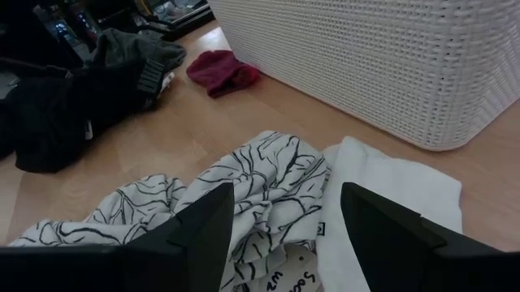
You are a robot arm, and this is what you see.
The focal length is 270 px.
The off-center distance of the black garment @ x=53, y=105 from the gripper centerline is 27.8 cm left.
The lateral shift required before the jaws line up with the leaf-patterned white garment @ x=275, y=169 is 0.3 cm left.
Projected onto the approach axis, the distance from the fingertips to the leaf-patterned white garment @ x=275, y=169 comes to 5.9 cm.
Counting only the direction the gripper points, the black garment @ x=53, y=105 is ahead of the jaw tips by 23.4 cm.
